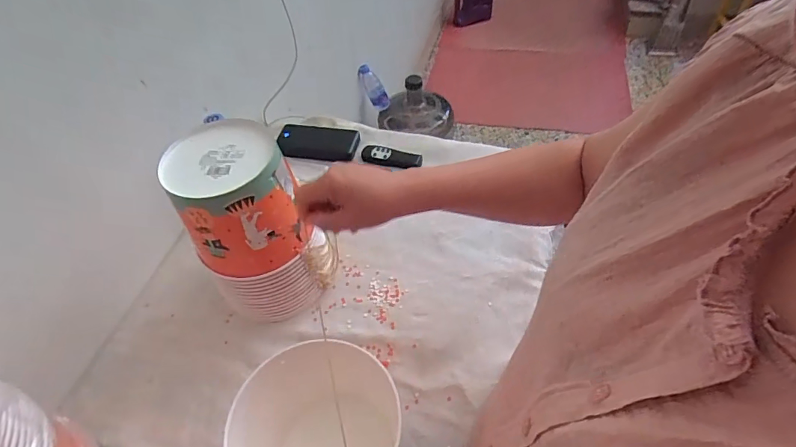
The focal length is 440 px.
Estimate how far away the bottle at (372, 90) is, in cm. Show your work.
Edge pixels: (361, 64), (385, 109)
Real size ~ 17.0 cm
Size in pixels = sqrt((385 - 361)**2 + (109 - 64)**2) = 51 px
Depth = focal length * real size / size in pixels = 440 * 17.0 / 51 = 146.7 cm
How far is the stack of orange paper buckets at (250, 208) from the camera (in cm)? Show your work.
Edge pixels: (200, 126), (298, 313)
Real size ~ 27.5 cm
Size in pixels = sqrt((298 - 200)**2 + (313 - 126)**2) = 211 px
Depth = focal length * real size / size in pixels = 440 * 27.5 / 211 = 57.3 cm
